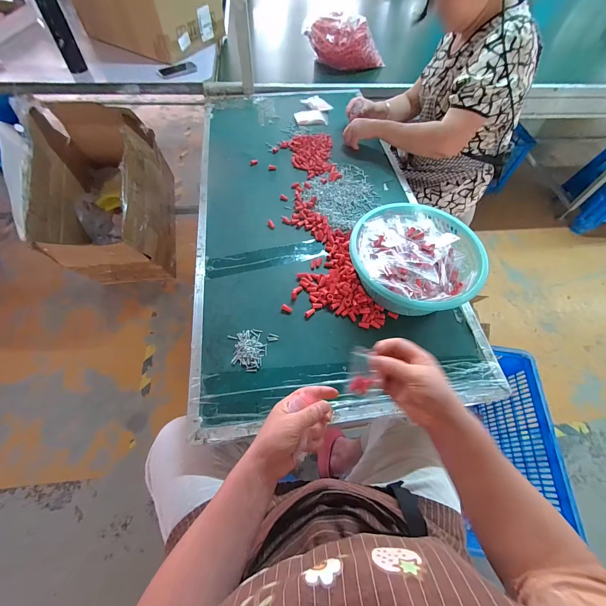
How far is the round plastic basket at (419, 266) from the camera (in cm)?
63.1
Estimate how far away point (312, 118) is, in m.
1.010
